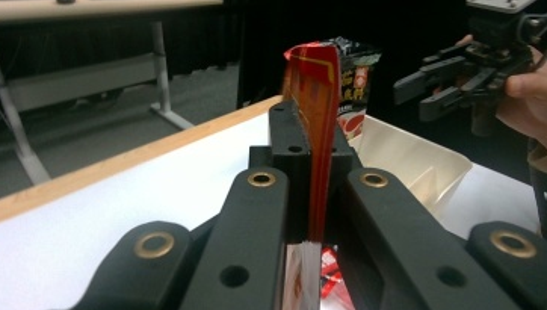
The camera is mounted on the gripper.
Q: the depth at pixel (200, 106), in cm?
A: about 217.9 cm
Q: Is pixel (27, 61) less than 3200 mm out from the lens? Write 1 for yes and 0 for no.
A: 1
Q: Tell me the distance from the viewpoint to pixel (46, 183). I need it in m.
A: about 0.494 m
